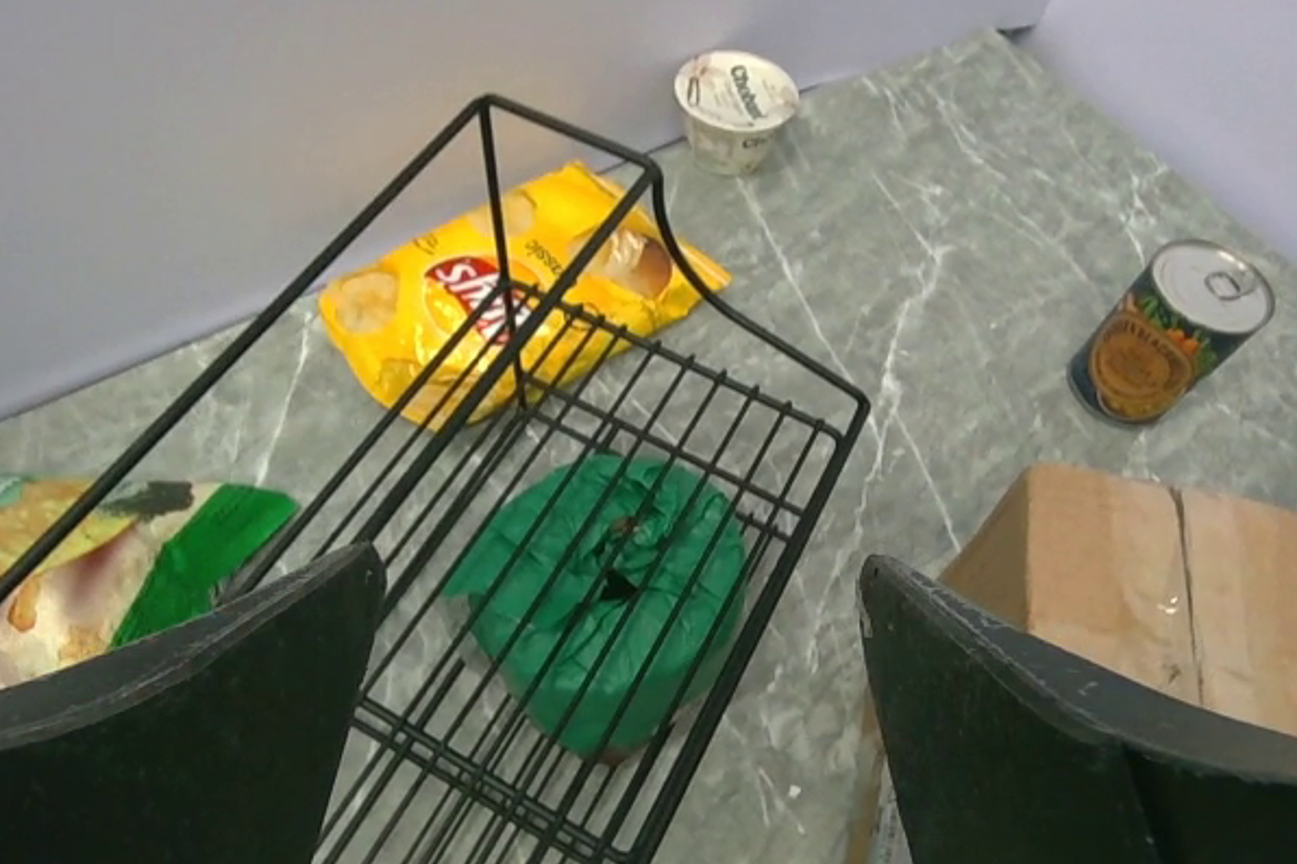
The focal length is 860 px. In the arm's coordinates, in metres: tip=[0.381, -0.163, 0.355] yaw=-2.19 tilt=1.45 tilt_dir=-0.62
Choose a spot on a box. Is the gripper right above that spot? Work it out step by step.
Box: at (1182, 588)
Going straight down, the gripper lands at: (604, 854)
Offset right in the image ≈ 0.192 m
Offset up in the image ≈ 0.057 m
Image right, in the arm's axes = (cos(yaw), sin(yaw)) = (cos(-2.19), sin(-2.19)) = (-0.580, -0.814)
Image up, in the arm's axes = (-sin(yaw), cos(yaw)) = (0.814, -0.580)
Move = offset right × image right + offset up × image up = 0.192 × (-0.580, -0.814) + 0.057 × (0.814, -0.580) = (-0.065, -0.189) m
Goal = tip + move = (0.381, -0.163) + (-0.065, -0.189) = (0.316, -0.352) m
Distance to move = √((-0.065)² + (-0.189)²) = 0.200 m
Lined up (within 0.02 m)? 0.200 ≥ 0.02, so no
